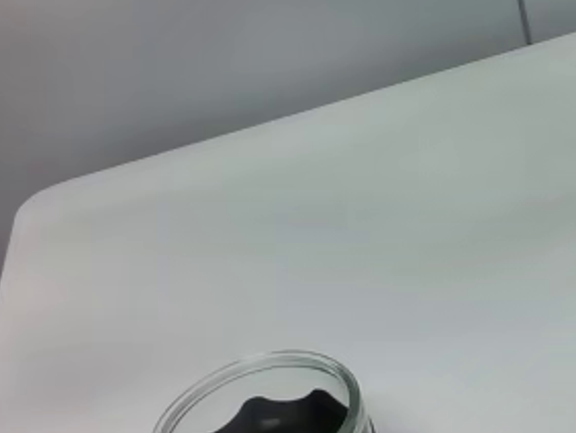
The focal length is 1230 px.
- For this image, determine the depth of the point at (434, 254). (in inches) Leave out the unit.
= 22.7
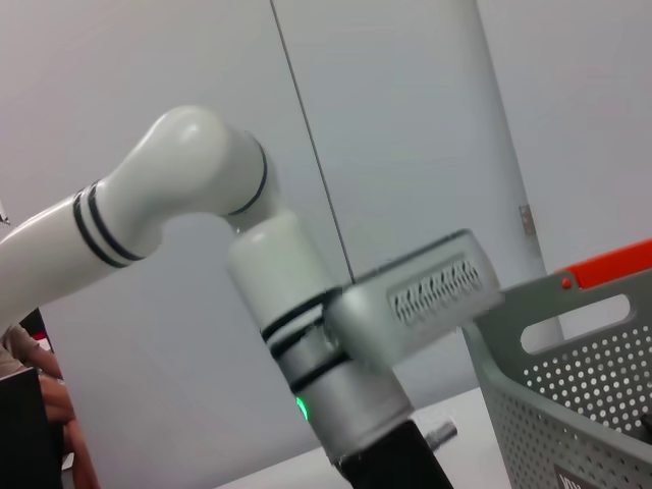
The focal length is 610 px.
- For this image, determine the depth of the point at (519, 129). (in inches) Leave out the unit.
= 32.5
